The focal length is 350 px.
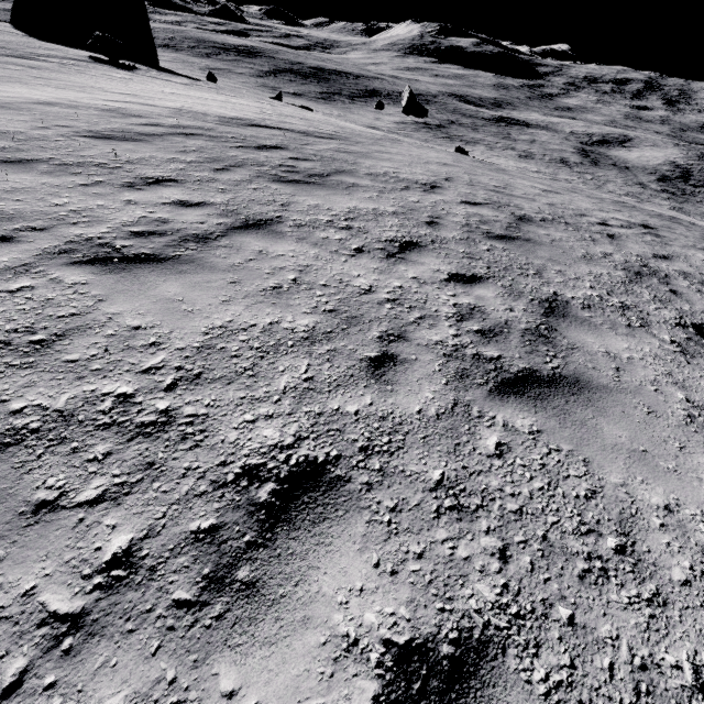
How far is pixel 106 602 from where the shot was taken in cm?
151

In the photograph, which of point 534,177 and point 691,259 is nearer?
point 691,259

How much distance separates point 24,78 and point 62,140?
10.7m

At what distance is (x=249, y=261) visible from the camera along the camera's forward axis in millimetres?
4059

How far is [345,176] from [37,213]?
559 cm

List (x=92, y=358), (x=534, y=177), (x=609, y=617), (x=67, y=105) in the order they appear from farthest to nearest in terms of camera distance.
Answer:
(x=534, y=177), (x=67, y=105), (x=92, y=358), (x=609, y=617)

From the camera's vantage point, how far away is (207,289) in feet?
11.3

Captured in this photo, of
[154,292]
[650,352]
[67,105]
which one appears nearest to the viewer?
[154,292]

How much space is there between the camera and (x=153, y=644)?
1.43 m

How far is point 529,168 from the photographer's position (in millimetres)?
45375

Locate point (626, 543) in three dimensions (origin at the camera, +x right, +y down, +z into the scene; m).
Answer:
(1.67, 1.17, 2.14)

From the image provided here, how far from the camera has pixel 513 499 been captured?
7.32 ft

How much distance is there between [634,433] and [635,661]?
1767 millimetres

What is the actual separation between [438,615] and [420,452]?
911 millimetres

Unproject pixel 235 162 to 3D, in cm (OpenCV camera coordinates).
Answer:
(-240, -392, 727)

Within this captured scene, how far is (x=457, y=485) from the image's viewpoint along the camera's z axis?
2.24 m

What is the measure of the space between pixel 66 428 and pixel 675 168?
316ft

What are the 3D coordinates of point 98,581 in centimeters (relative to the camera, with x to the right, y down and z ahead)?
(-112, 102, 156)

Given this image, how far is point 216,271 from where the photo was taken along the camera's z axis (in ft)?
12.4

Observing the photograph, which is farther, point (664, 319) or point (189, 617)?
point (664, 319)

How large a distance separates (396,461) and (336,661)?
107cm

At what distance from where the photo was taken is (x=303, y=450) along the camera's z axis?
2238mm

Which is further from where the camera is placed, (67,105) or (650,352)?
(67,105)
